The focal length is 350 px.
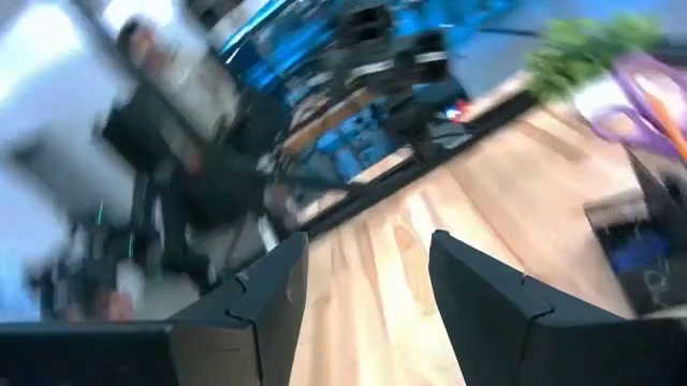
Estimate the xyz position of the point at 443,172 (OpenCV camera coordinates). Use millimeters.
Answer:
(204, -42, 695)

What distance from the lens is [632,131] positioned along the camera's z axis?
1.059 feet

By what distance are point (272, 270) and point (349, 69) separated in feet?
1.404

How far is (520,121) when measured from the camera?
0.671m

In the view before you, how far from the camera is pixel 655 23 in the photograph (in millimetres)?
455

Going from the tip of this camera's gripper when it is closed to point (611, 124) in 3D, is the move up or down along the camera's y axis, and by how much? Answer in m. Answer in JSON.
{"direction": "up", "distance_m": 0.085}

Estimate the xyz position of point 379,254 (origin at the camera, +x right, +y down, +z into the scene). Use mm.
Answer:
(66, 107, 609)

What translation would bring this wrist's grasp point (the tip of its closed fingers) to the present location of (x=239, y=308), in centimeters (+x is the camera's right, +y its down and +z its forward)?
(-2.8, 0.2, -4.8)

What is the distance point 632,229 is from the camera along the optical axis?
35.2cm

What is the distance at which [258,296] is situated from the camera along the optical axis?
0.066 metres

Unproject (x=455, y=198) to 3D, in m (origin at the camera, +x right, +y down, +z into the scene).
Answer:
(0.197, 0.010, 0.603)

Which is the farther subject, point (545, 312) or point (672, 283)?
point (672, 283)

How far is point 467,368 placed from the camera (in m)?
0.082

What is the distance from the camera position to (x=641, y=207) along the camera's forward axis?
13.92 inches

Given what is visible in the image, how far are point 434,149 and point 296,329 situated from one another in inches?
25.98

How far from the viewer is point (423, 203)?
2.134 ft

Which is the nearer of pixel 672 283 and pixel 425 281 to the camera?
pixel 672 283

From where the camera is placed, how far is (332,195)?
34.98 inches

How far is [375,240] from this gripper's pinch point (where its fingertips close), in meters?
0.549

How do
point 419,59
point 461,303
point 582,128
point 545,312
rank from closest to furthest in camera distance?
point 545,312
point 461,303
point 419,59
point 582,128

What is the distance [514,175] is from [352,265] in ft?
1.023

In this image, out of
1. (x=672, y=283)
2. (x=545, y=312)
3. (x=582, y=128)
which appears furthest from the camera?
(x=582, y=128)

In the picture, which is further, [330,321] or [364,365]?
[330,321]

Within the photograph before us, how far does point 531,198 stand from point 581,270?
14.7 centimetres

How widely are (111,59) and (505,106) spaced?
2.443 ft

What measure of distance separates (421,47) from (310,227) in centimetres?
48.9

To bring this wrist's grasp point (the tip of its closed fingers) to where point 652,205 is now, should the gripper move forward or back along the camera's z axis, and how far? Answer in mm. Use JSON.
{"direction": "forward", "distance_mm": 215}
